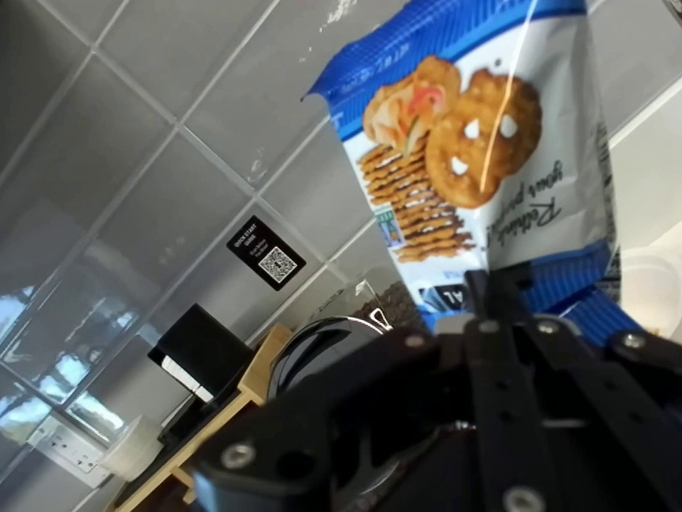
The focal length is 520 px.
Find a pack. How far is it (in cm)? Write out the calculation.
Pixel: (473, 142)
Edges: (364, 193), (608, 157)
Size in pixels = sqrt((608 - 364)**2 + (193 - 157)**2) = 247 px
Actual size ~ 7.4 cm
Depth = focal length * actual size / size in pixels = 520 * 7.4 / 247 = 15.6 cm
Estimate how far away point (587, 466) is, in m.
0.09
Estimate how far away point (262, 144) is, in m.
0.52
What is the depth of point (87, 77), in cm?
50.5
